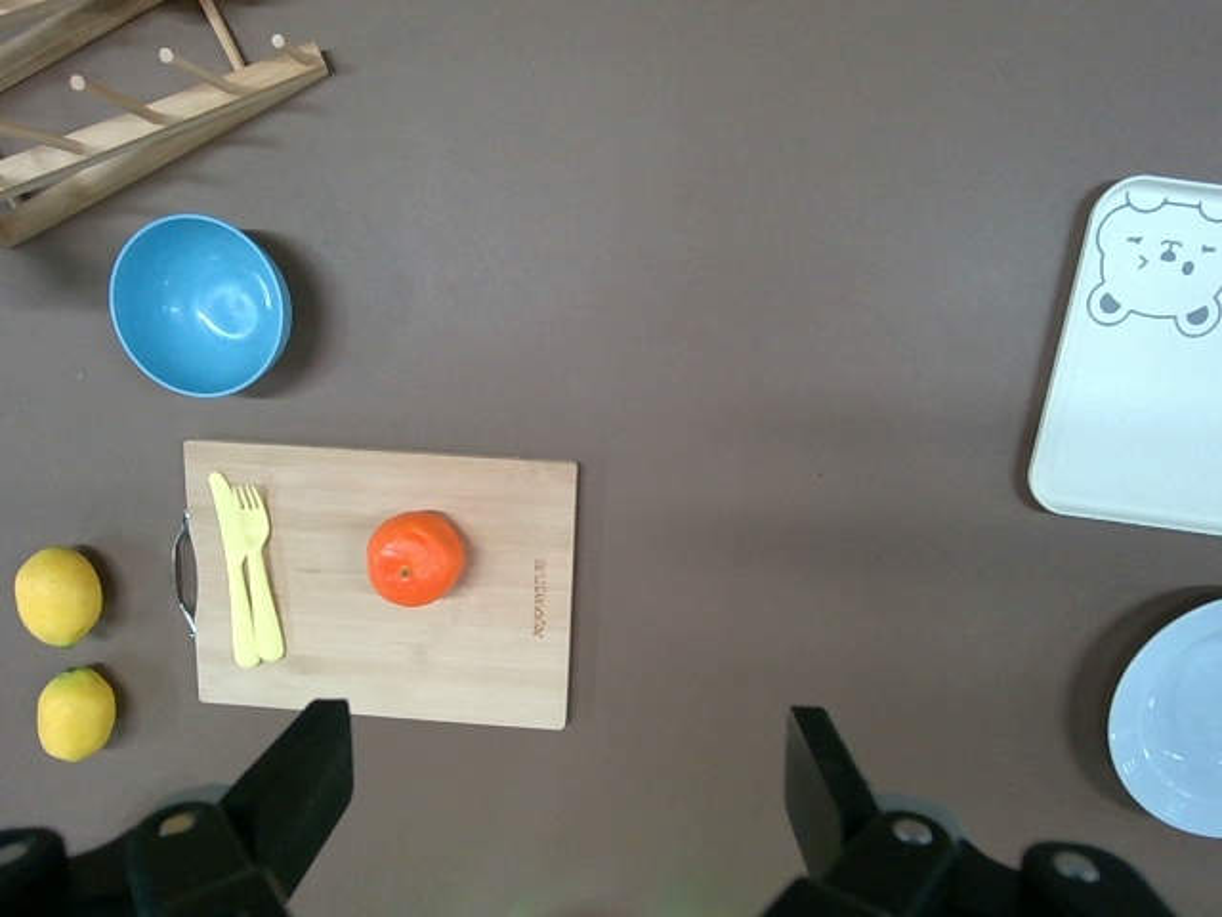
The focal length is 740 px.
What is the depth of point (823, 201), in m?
0.578
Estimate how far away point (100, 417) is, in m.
0.627
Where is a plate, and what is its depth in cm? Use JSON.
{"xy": [1165, 725], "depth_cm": 63.1}
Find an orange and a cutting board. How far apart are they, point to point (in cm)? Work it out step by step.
Orange: at (417, 553), depth ≈ 57.1 cm
Cutting board: at (482, 654), depth ≈ 64.2 cm
Offset in the image plane ≈ 10.3 cm
Depth offset = 64.2 − 57.1 = 7.1 cm
Straight-line distance = √(offset in the image plane² + depth offset²) = √(10.3² + 7.1²) = 12.5 cm
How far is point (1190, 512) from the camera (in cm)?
60.6
